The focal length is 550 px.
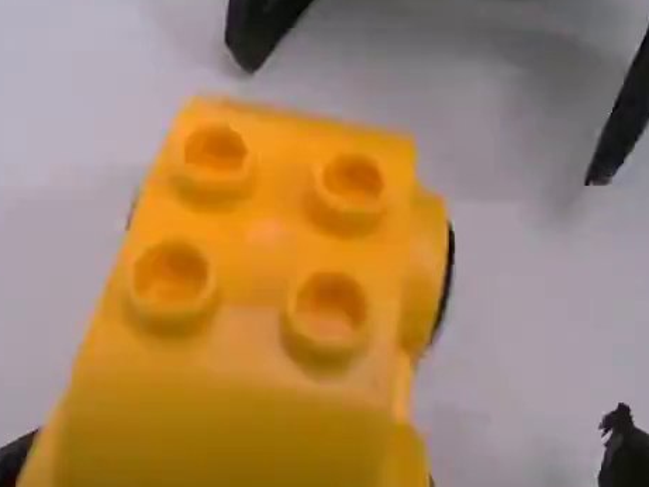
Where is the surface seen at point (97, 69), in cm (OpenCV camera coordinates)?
(-6.4, -4.9, 15.5)

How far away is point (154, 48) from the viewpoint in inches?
6.37

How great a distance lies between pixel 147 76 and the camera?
0.156 meters

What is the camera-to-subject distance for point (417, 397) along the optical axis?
0.376 feet

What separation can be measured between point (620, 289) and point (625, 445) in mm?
58

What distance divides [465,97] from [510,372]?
84 mm

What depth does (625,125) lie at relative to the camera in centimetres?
11.5

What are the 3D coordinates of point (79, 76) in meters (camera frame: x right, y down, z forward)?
(-0.068, -0.046, 0.153)

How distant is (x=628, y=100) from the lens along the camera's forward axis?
114mm

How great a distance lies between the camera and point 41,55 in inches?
6.16

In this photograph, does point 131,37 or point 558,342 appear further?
point 131,37

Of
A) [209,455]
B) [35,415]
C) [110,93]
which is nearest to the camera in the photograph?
[209,455]

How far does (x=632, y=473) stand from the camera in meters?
0.084

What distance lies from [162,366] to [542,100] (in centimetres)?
14.8

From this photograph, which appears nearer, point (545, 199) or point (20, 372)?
point (20, 372)

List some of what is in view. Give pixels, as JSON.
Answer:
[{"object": "car", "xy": [256, 324]}]

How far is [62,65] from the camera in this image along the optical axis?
155 mm
